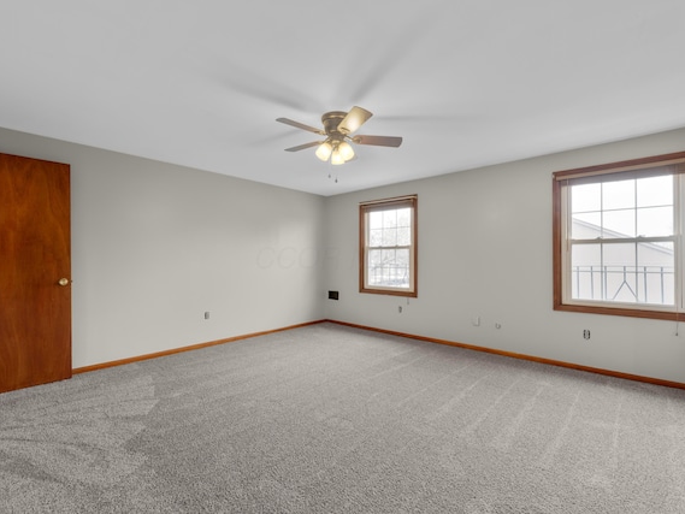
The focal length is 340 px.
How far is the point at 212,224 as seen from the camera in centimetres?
459

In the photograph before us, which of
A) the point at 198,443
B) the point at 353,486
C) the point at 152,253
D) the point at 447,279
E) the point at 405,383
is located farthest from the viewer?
the point at 447,279

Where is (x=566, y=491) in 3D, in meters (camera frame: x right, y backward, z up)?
(1.15, -1.76, -1.21)

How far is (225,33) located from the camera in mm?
1783

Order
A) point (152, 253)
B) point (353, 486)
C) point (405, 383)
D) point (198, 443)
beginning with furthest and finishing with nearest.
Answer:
point (152, 253)
point (405, 383)
point (198, 443)
point (353, 486)

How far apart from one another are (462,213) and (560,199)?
3.63 feet

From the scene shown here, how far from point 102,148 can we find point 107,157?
0.09m

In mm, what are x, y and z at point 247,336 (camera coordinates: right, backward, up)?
(-1431, -4968, -1188)

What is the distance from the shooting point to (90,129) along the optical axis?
3047mm

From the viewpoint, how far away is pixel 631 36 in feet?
6.13

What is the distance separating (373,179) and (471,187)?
4.50 feet

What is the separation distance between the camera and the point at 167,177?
4130 millimetres

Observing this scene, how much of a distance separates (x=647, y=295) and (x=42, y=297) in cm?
585

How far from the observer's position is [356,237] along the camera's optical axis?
228 inches

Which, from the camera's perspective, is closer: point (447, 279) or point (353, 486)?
point (353, 486)

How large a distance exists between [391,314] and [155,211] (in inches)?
143

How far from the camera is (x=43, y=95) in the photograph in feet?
7.94

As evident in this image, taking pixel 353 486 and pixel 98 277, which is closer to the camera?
pixel 353 486

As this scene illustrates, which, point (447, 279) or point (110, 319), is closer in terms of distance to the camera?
point (110, 319)

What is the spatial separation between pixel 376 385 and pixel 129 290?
296 cm

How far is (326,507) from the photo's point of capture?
1.62 m

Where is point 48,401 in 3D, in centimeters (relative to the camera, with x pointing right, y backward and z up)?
(-244, -271, -120)

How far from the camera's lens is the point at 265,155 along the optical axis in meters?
3.88
